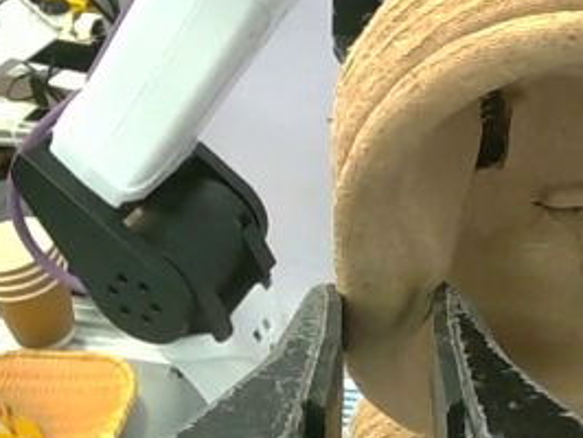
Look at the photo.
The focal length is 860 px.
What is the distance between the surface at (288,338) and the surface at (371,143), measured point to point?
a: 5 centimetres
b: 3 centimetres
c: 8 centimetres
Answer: b
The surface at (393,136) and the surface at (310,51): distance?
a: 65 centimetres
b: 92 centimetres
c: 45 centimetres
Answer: a
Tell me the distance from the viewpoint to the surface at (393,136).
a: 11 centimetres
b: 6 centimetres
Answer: a
